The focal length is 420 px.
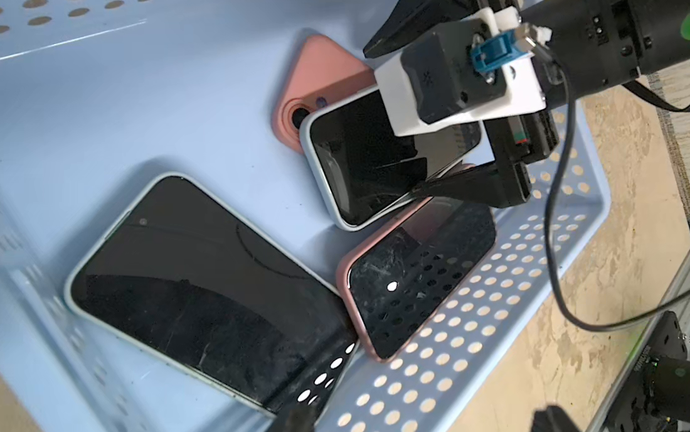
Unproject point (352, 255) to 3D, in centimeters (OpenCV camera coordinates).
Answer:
(0.7, 2.2, 26.7)

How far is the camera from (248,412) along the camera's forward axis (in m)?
0.250

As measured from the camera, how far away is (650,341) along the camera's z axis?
45.5cm

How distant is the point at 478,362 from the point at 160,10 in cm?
24.4

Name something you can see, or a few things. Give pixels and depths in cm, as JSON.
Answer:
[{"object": "pale-cased phone", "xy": [365, 161], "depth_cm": 26.6}, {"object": "pink-cased phone", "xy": [416, 270], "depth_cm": 28.1}, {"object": "mint-cased phone", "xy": [207, 286], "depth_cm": 23.5}]

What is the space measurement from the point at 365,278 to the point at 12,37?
0.635ft

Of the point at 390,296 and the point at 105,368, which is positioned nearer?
the point at 105,368

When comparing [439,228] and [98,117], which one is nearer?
[98,117]

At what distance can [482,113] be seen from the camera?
17.3 centimetres

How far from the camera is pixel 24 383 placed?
0.491ft

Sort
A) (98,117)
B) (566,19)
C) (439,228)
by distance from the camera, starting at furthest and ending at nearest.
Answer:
1. (439,228)
2. (98,117)
3. (566,19)

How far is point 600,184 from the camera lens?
0.301 metres

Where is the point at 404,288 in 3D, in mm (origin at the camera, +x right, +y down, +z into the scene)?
(41, 44, 277)

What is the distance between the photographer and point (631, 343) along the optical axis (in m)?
0.447

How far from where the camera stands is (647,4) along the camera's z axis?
0.548ft

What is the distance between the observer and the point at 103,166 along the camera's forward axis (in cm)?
22.5

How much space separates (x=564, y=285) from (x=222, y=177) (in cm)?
32.8
